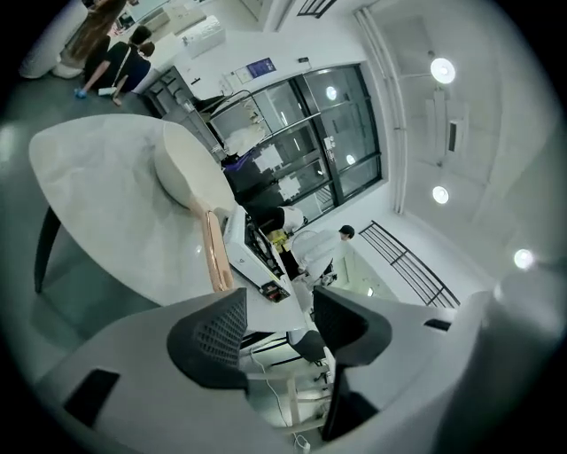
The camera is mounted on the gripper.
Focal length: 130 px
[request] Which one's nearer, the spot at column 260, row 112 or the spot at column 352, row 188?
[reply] spot at column 260, row 112
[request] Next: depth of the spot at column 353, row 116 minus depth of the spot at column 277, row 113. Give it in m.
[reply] 0.42
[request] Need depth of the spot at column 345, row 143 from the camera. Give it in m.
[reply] 3.02
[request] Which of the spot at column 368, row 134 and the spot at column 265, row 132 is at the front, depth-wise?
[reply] spot at column 265, row 132
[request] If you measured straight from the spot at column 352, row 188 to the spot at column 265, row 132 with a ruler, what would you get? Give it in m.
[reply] 3.05
